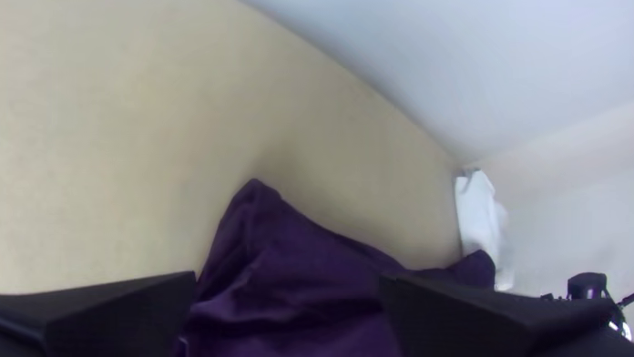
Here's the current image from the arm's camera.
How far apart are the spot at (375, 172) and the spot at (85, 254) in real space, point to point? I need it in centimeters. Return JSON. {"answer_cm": 32.5}
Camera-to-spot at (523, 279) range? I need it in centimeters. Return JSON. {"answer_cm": 158.4}
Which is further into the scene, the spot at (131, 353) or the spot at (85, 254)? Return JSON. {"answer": "spot at (85, 254)"}
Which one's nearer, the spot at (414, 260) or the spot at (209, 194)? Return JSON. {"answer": "spot at (209, 194)"}
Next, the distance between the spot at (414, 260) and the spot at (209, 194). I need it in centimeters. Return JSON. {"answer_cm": 29.8}
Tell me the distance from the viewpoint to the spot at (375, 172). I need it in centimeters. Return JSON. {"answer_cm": 38.6}
